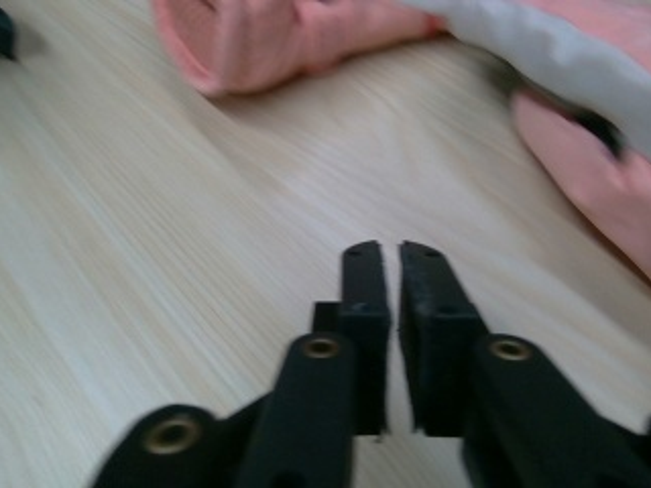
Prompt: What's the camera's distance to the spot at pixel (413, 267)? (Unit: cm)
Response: That's 9.2 centimeters.

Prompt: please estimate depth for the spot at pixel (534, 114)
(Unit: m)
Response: 0.148 meters, roughly.

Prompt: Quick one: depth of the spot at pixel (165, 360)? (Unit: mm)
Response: 141 millimeters from the camera.

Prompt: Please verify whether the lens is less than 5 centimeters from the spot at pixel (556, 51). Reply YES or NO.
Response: NO

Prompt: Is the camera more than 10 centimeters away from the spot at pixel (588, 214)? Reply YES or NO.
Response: YES

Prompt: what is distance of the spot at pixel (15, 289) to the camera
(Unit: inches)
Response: The camera is 6.3 inches from the spot at pixel (15, 289).

